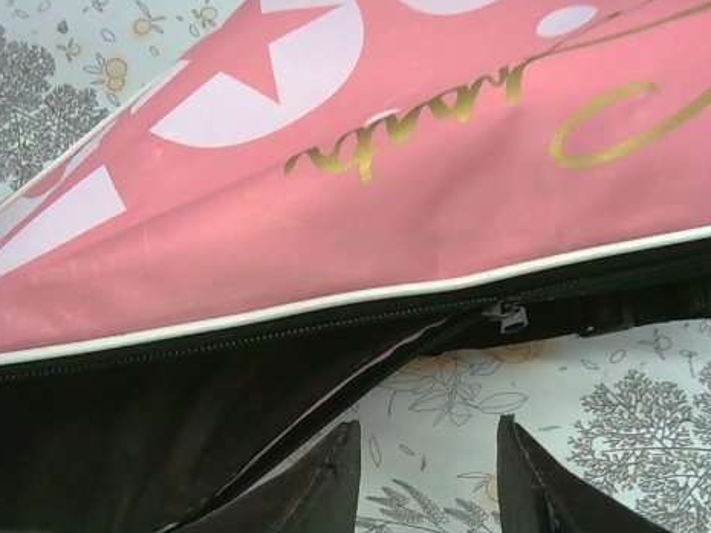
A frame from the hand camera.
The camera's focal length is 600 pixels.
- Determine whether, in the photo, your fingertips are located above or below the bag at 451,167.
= below
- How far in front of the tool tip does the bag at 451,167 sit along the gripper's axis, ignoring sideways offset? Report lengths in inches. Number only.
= 2.2
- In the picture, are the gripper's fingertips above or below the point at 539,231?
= below
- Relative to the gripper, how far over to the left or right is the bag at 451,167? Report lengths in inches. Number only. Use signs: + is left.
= -0.2
